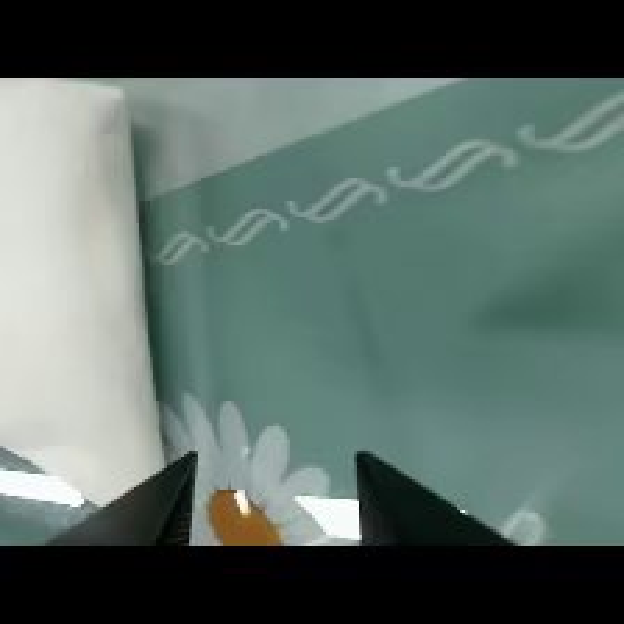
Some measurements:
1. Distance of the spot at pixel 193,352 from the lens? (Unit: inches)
Somewhere near 9.2 in.
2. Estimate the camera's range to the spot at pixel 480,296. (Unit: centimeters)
The depth is 16.1 cm.
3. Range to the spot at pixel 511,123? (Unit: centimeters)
Looks like 14.6 cm.
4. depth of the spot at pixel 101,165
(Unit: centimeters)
Maybe 21.0 cm.
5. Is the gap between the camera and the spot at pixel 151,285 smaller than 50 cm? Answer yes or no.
Yes
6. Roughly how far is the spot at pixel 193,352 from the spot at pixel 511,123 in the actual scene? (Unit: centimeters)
Straight line: 13.2 cm.
